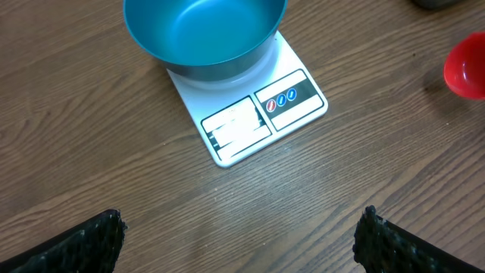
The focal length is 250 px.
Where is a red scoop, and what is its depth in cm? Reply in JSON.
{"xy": [466, 64], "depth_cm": 25.6}
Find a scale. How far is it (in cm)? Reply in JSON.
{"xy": [261, 117], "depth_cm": 29.2}
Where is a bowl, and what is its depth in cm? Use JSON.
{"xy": [202, 30], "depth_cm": 30.7}
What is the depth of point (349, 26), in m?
0.34
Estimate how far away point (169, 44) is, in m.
0.30
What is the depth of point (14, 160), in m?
0.32
